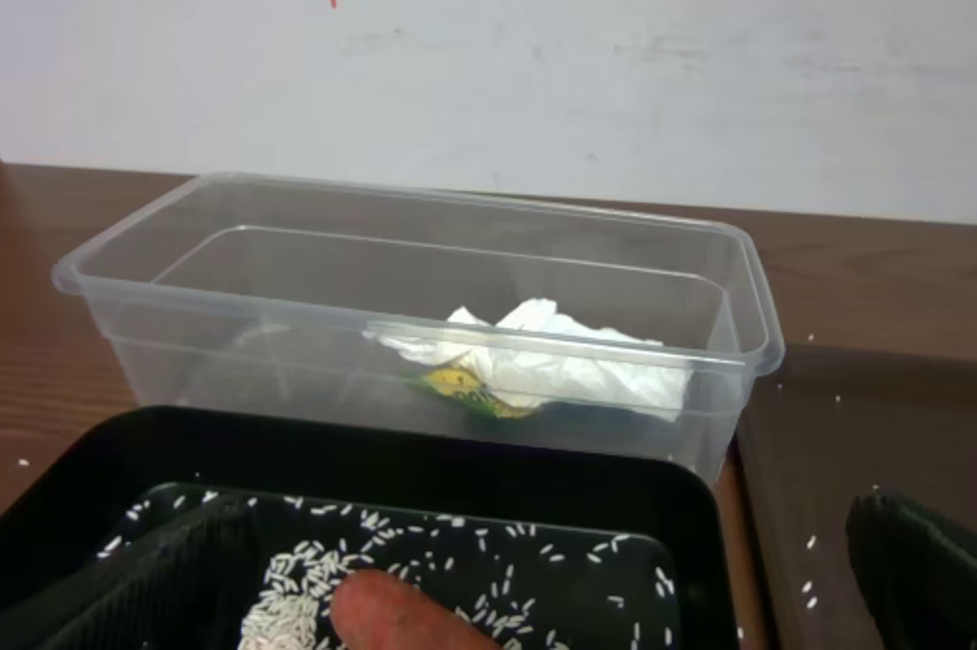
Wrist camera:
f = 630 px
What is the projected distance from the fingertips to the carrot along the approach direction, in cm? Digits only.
7.3
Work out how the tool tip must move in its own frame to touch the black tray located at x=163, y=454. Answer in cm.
left: 18.2, down: 11.7, forward: 15.6
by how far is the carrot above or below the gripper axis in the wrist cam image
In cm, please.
down: 11.9
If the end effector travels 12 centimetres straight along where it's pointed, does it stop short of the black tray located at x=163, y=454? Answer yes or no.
yes
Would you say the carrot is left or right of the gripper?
left
